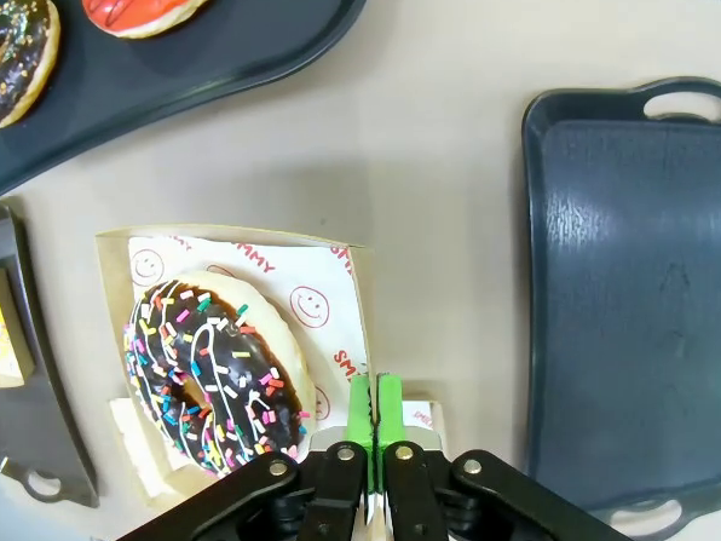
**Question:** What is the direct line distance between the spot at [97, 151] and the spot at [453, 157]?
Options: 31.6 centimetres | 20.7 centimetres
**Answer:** 31.6 centimetres

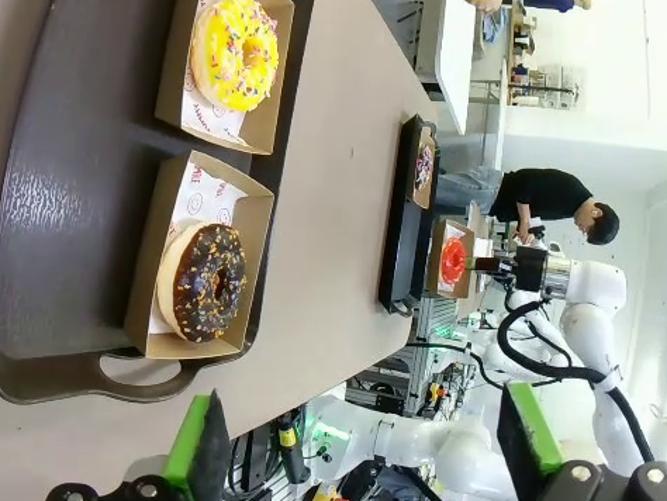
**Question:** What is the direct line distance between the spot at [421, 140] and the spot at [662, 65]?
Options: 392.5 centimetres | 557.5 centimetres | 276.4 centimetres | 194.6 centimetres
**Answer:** 392.5 centimetres

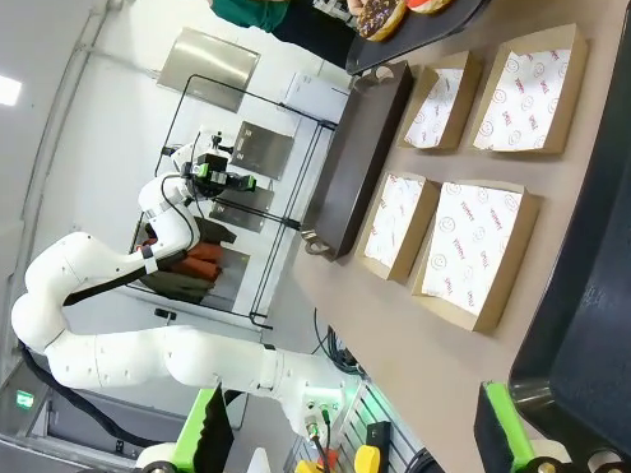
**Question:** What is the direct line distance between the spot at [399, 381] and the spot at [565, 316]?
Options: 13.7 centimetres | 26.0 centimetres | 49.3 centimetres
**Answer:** 26.0 centimetres

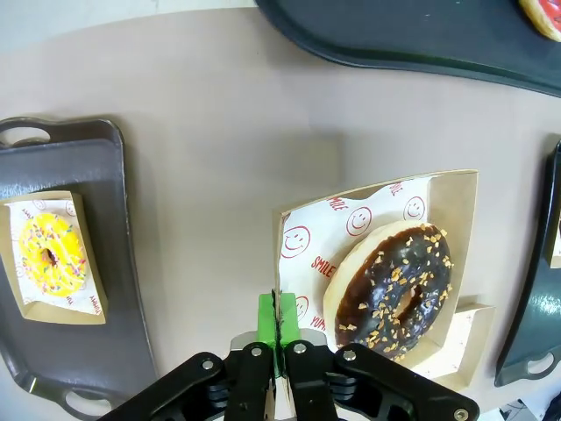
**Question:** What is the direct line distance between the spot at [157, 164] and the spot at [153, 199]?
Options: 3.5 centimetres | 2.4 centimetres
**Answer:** 3.5 centimetres

